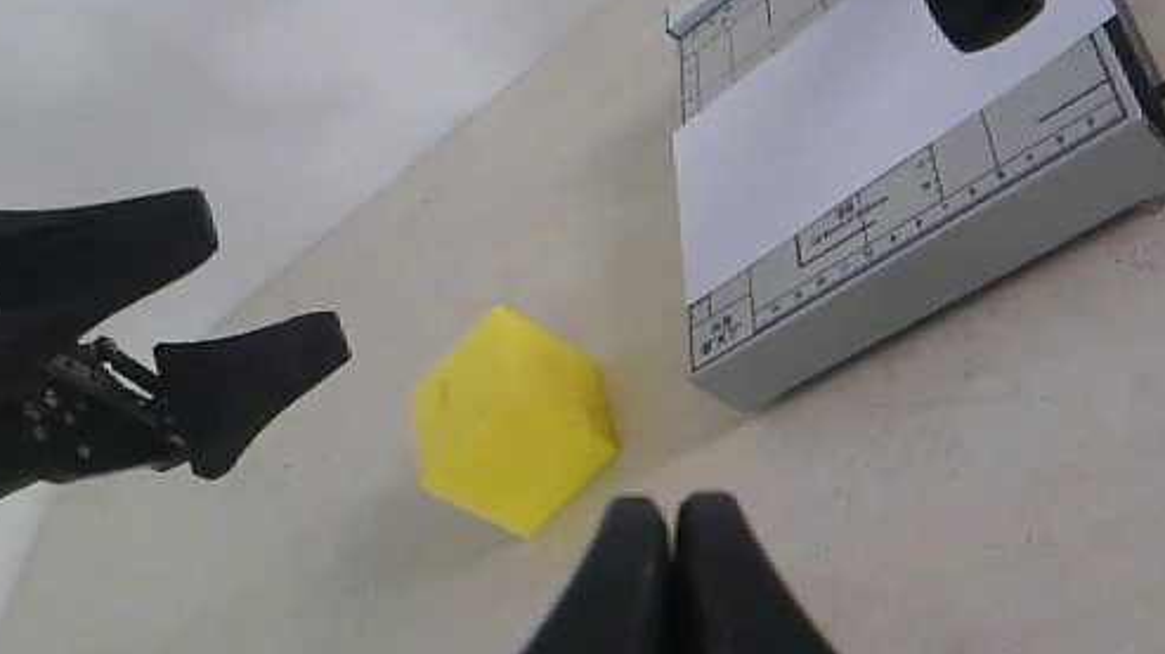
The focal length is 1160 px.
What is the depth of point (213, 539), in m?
0.767
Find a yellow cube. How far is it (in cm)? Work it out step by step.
Location: (509, 416)
Edges: (441, 497), (581, 353)
Span in pixels = sqrt((581 - 441)^2 + (497 - 353)^2) = 201 px
Physical span ≈ 8.7 cm
Distance = focal length * physical span / span in pixels = 1160 * 8.7 / 201 = 50.2 cm
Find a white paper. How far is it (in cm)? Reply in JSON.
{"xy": [866, 86], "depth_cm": 43.2}
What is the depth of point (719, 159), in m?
0.479
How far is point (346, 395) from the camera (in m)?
0.732
